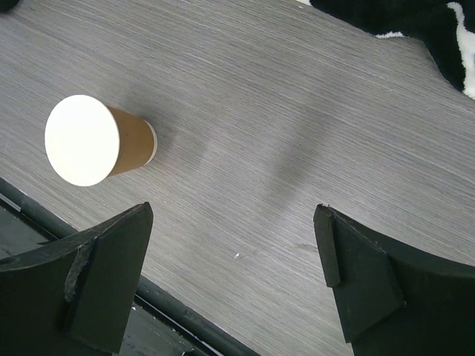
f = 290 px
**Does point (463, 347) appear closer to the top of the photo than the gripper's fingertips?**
no

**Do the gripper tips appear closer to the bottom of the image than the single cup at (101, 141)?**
yes

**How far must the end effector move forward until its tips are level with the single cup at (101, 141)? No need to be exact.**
5 in

